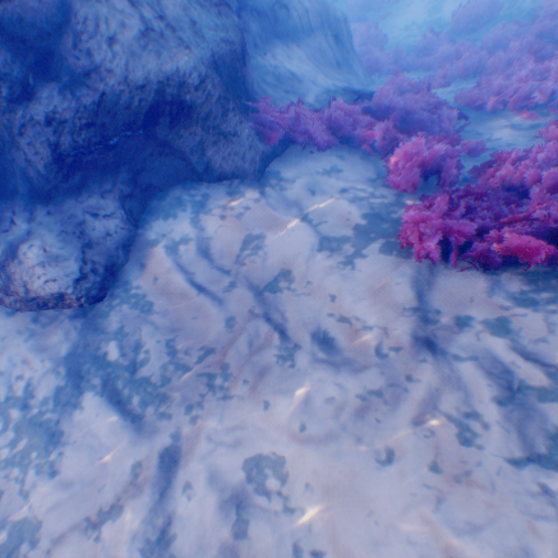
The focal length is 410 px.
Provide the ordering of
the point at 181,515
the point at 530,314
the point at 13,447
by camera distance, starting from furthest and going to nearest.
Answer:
the point at 13,447 > the point at 530,314 > the point at 181,515

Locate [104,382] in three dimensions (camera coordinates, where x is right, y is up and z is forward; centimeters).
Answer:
(-206, -123, 472)

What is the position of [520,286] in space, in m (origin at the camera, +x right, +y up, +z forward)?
(2.27, -0.08, 3.89)

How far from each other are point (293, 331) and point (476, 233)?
2.14 metres

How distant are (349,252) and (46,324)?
165 inches

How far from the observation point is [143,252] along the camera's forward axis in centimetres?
591

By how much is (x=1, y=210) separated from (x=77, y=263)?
1.39m

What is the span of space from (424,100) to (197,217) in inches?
192

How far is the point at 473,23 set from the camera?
43.6 feet

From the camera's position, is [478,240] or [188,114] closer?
[478,240]

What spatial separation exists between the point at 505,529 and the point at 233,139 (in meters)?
5.61

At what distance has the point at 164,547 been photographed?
127 inches

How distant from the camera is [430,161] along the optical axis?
18.3 feet

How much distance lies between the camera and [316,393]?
147 inches

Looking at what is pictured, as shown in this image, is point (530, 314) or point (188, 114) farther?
point (188, 114)

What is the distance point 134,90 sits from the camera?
5408 mm

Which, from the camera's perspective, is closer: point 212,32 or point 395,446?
point 395,446

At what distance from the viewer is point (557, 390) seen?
3.10m

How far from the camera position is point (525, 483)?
8.96ft

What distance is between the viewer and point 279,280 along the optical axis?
493cm

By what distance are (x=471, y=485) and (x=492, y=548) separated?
0.38 m

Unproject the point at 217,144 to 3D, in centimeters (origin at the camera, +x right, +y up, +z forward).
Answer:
(-92, 198, 620)

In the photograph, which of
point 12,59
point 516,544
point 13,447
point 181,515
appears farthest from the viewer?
point 12,59
